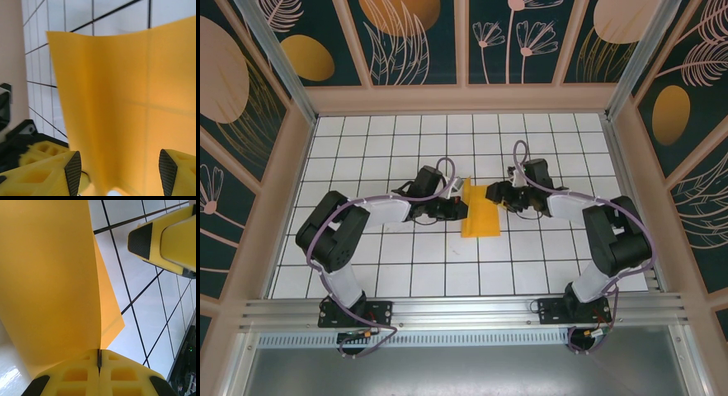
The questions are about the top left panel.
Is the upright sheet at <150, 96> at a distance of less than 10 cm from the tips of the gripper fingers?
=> Yes
